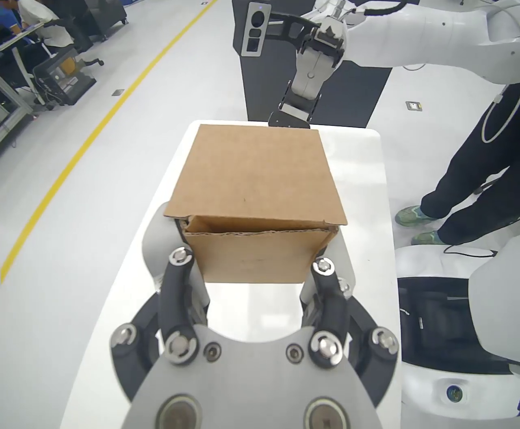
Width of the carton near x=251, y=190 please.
8.2cm
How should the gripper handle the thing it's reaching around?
Squeeze the cardboard box gently from both sides so it doesn't crush, and keep it level because its lid isn't fully shut.
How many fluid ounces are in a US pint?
There are 16 US fluid ounces in a US pint.
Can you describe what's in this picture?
A two-fingered robot gripper is at a brown cardboard box on a white table, with another robot arm beyond it and a person standing to the right.
